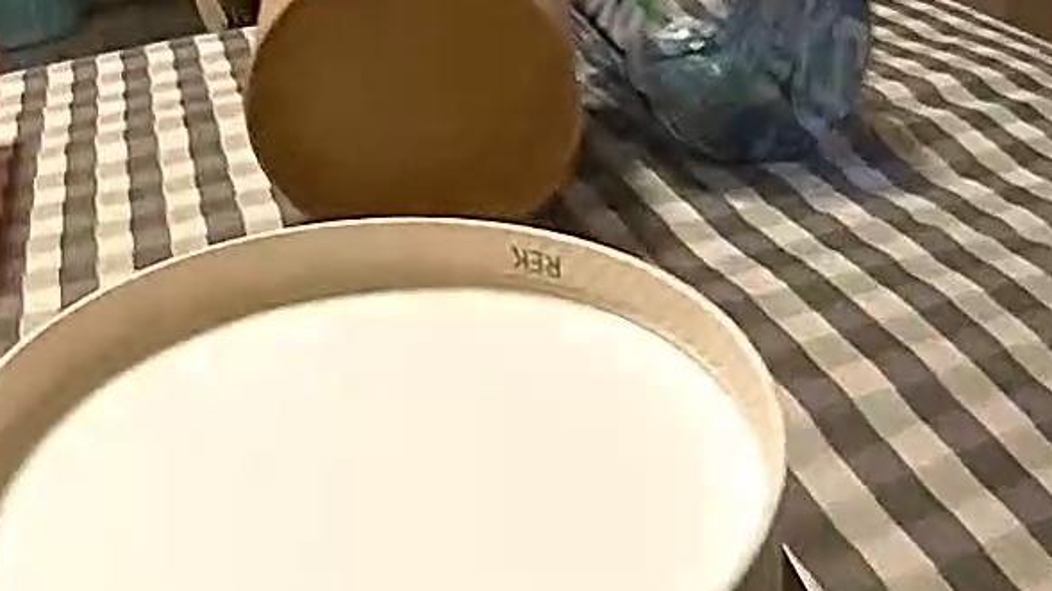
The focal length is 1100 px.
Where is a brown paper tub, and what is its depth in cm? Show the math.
Position in the image: (411, 75)
Endpoints: (260, 21), (567, 24)
Span in pixels = √((567 - 260)² + (24 - 21)²) = 307 px
True span ≈ 6.5 cm
Distance from the camera = focal length × true span / span in pixels = 1100 × 6.5 / 307 = 23.3 cm
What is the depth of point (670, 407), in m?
0.073
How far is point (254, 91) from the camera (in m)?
0.236
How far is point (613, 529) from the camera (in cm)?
6.3
